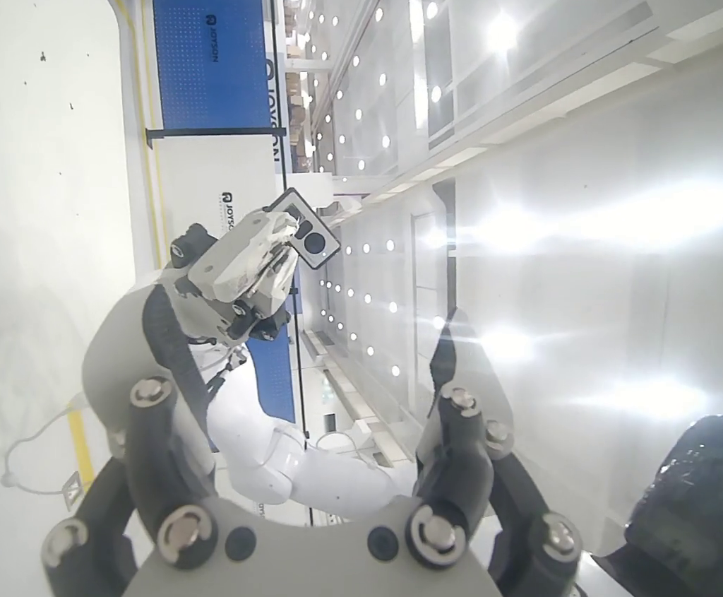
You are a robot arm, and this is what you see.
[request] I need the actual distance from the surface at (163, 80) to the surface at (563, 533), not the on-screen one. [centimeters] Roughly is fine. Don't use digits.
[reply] Three hundred thirty-six centimetres.
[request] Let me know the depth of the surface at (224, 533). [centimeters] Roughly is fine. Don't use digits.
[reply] Six centimetres.
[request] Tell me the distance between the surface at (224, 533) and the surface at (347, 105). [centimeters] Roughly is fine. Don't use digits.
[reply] Seven hundred thirty-nine centimetres.
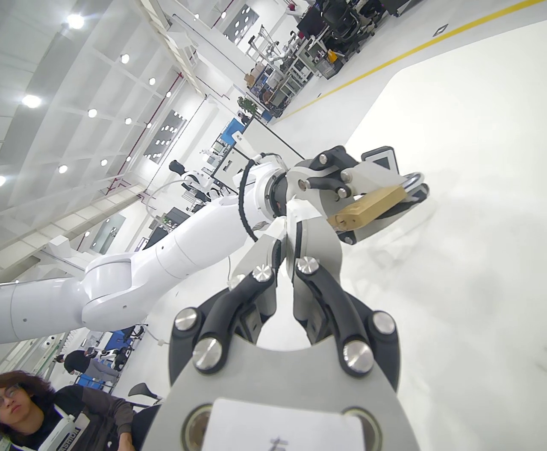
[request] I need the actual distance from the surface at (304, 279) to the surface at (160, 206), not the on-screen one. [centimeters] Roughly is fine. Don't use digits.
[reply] Six hundred fifteen centimetres.
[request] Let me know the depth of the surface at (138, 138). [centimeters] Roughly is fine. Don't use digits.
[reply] Five hundred twenty-two centimetres.
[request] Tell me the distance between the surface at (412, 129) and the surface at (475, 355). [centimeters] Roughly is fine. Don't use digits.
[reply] Thirty-six centimetres.
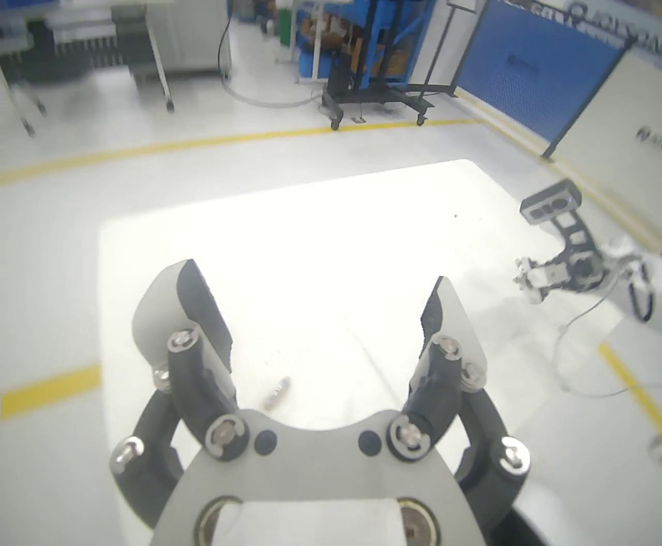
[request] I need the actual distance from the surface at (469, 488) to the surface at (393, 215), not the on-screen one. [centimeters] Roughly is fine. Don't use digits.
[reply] Fifty-five centimetres.
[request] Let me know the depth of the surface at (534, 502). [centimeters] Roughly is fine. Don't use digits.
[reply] Thirty-four centimetres.
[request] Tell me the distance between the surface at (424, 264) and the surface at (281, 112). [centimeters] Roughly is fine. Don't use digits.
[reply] Two hundred thirty-six centimetres.
